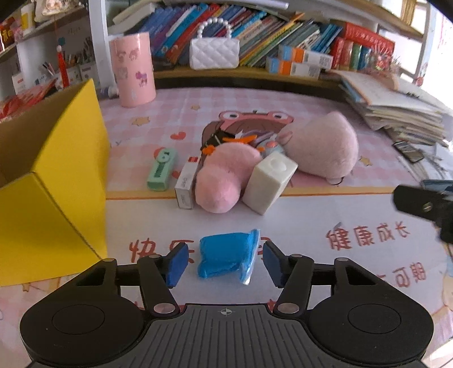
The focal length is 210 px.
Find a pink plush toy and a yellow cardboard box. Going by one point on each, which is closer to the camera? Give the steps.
Pink plush toy: at (225, 173), depth ~ 19.5 cm
Yellow cardboard box: at (54, 150), depth ~ 10.7 cm
Compare the depths: 10.7 < 19.5
Answer: yellow cardboard box
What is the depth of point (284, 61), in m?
0.452
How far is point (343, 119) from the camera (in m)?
0.227
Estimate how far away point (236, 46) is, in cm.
43.1
